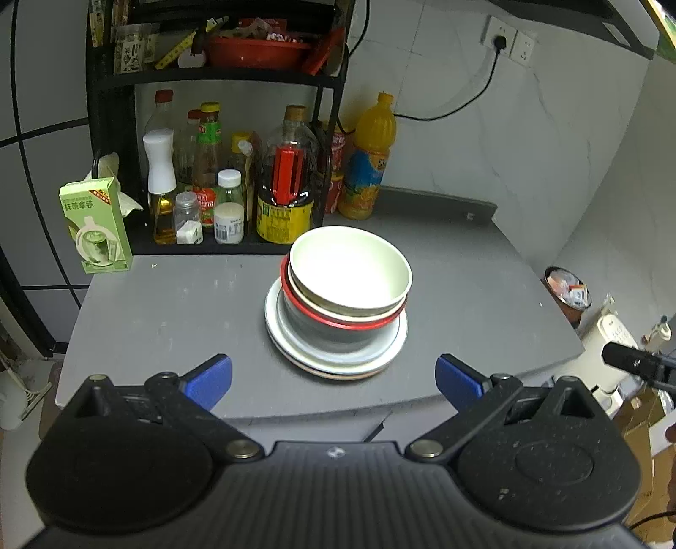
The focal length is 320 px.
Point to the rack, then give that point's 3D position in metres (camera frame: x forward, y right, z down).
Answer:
(110, 80), at (0.294, -0.326, -0.283)

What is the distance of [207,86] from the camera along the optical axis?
1.581ft

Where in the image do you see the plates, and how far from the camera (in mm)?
[338,359], 367 mm

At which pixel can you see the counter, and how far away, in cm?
(177,312), 40.3 cm

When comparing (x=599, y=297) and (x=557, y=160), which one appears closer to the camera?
(x=557, y=160)

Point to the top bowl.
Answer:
(350, 270)

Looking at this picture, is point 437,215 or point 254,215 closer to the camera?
point 254,215

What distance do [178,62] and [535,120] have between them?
2.754 ft

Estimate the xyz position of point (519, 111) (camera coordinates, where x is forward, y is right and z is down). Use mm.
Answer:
(622, 471, -425)

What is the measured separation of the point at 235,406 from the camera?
1.071 feet

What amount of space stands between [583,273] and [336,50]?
1.199 m

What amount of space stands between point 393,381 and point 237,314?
234 millimetres

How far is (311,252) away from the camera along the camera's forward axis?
379mm

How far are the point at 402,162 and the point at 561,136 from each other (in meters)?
0.534

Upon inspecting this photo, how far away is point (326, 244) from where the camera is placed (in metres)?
0.394

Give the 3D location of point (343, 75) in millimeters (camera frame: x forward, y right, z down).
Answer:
(391, 10, -293)

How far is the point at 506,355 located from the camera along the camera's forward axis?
0.456 m

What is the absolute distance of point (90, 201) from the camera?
340 mm

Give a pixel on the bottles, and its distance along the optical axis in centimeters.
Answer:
(223,183), 46.1 centimeters

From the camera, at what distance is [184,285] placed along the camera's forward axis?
1.459 feet

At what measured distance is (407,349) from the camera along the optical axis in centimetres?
43.6
